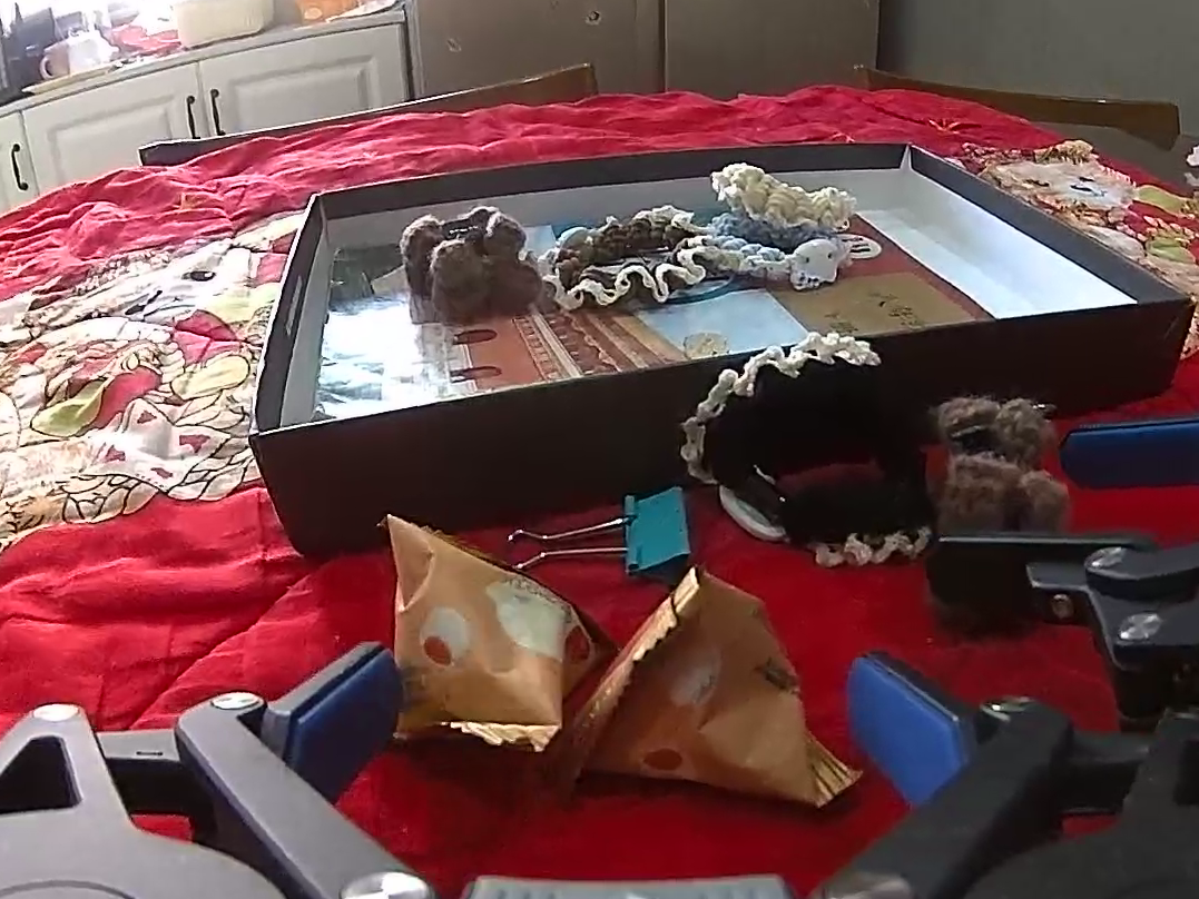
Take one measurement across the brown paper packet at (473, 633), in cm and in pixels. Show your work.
Actual size ≈ 3.4 cm
Opposite edges: (426, 731), (506, 568)
Size in pixels = √((506 − 426)² + (731 − 568)²) = 182 px
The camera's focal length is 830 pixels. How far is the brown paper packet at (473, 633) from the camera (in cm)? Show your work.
Depth = focal length × actual size ÷ size in pixels = 830 × 3.4 ÷ 182 = 15.5 cm
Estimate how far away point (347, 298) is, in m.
0.330
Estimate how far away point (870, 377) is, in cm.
21.2
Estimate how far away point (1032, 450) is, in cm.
18.9
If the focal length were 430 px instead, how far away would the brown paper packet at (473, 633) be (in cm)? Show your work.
Depth = focal length × actual size ÷ size in pixels = 430 × 3.4 ÷ 182 = 8.0 cm
